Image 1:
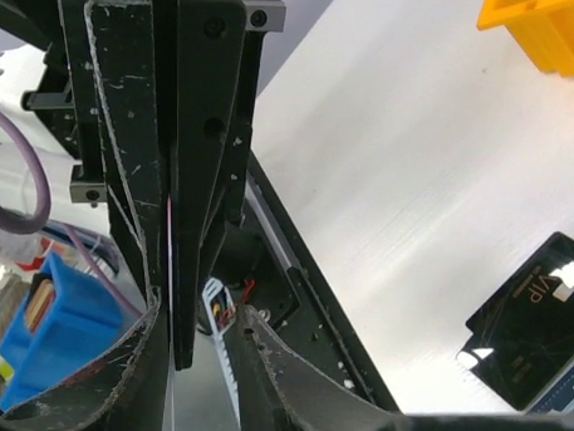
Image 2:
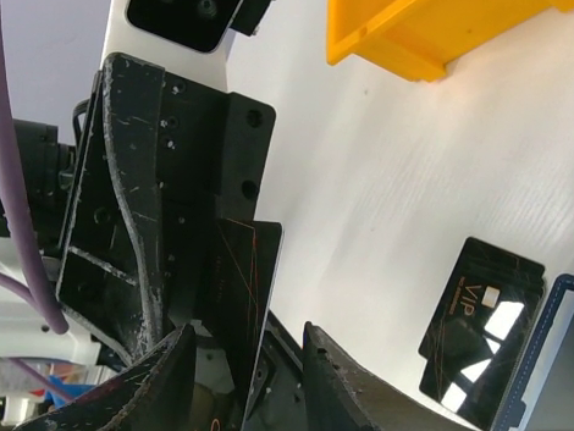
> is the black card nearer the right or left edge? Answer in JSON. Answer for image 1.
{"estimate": "right"}
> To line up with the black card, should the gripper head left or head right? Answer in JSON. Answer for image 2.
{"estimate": "right"}
